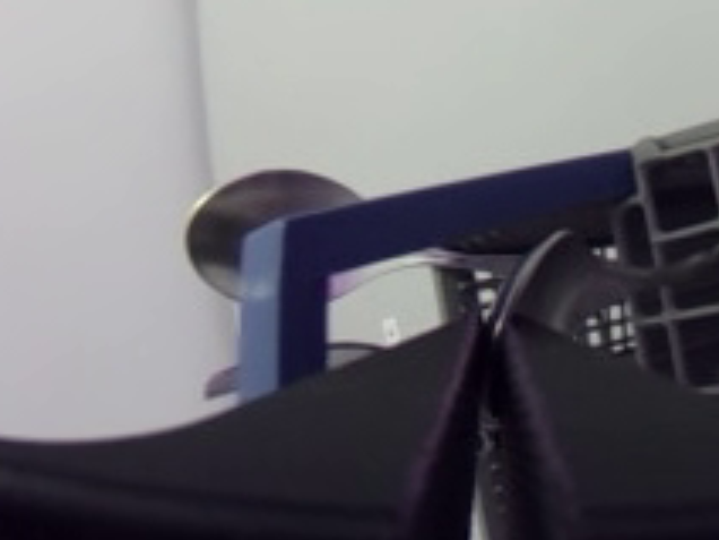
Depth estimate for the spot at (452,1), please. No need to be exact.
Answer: ~40 cm
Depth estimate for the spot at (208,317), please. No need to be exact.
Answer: ~73 cm
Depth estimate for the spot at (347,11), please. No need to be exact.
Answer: ~49 cm
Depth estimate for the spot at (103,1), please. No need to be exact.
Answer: ~73 cm
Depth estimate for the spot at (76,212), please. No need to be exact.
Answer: ~68 cm
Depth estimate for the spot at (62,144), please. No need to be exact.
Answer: ~69 cm
